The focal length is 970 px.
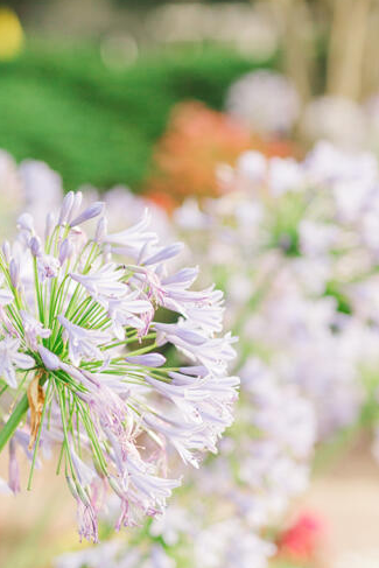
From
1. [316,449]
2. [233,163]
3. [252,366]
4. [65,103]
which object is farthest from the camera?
[65,103]

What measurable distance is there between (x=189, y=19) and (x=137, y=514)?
32830mm

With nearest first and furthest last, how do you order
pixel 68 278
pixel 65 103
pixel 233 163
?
pixel 68 278 < pixel 233 163 < pixel 65 103

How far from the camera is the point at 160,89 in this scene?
13.9m

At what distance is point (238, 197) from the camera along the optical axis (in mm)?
1825

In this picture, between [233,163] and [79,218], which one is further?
[233,163]

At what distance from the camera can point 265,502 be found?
1.60 m

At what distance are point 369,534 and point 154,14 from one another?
94.5 ft

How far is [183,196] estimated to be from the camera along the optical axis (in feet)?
30.1

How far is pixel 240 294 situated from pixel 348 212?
24 cm

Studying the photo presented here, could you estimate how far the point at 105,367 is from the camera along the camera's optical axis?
0.97 metres

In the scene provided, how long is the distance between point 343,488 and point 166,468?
4.86m

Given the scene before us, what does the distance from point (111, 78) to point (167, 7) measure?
1951 centimetres

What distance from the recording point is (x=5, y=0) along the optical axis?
2921 cm

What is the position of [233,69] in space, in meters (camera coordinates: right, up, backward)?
(0.65, 3.19, -14.55)

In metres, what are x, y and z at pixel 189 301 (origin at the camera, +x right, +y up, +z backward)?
(0.00, -0.02, -1.02)

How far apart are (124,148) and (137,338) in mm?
10769

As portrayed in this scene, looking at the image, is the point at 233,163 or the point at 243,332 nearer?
the point at 243,332

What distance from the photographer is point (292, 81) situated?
11.1 metres

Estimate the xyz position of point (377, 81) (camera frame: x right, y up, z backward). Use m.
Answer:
(2.24, 2.43, -11.85)

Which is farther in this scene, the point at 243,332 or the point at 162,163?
the point at 162,163

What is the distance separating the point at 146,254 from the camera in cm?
105

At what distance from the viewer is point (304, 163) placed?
180cm
